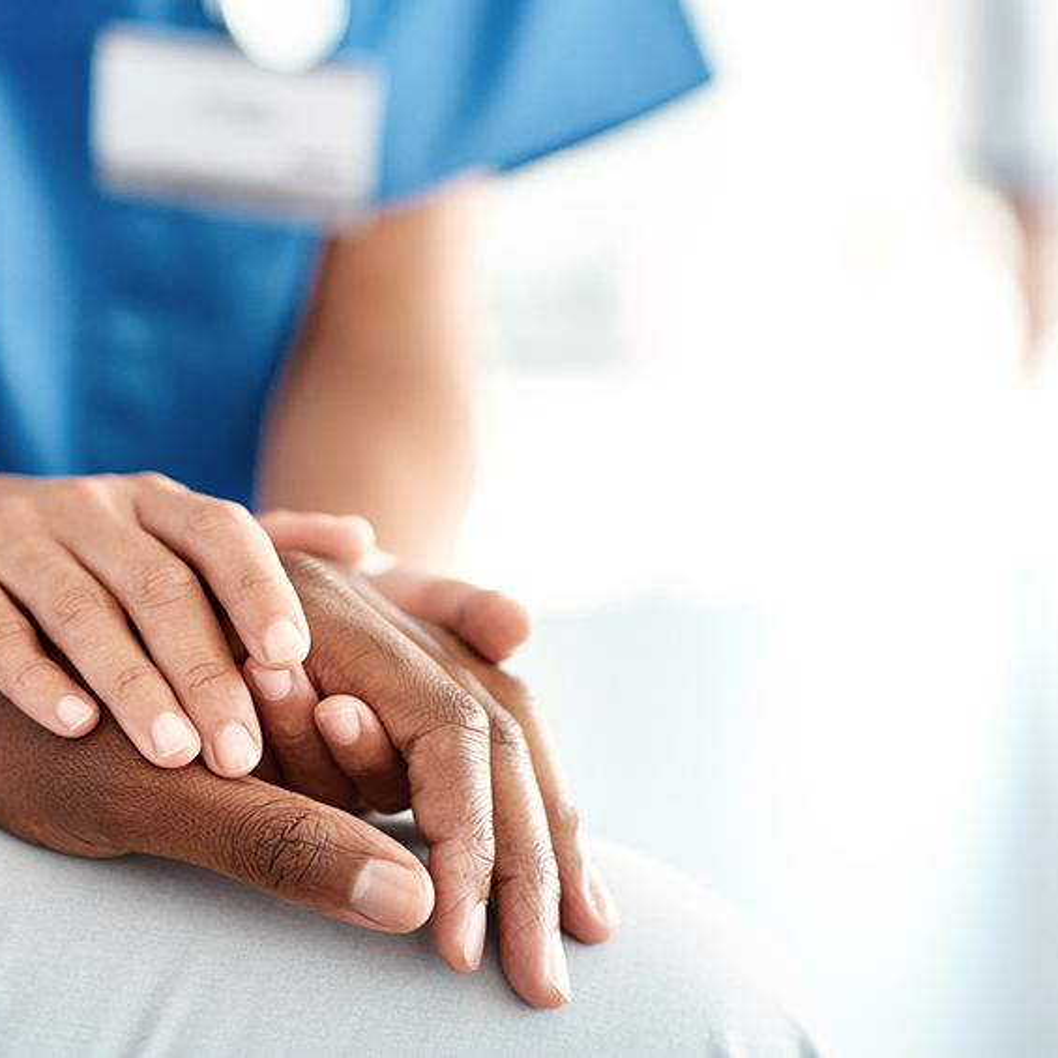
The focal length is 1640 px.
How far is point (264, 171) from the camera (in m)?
0.466
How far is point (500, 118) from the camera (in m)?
0.488
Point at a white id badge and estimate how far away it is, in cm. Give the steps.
Location: (233, 128)
Endpoints: (94, 100), (379, 160)
Size in pixels = sqrt((379 - 94)^2 + (160 - 100)^2) = 291 px
Actual size: about 8.2 cm
Distance from the camera = focal length * actual size / size in pixels = 1640 * 8.2 / 291 = 46.2 cm
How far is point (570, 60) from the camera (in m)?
0.495
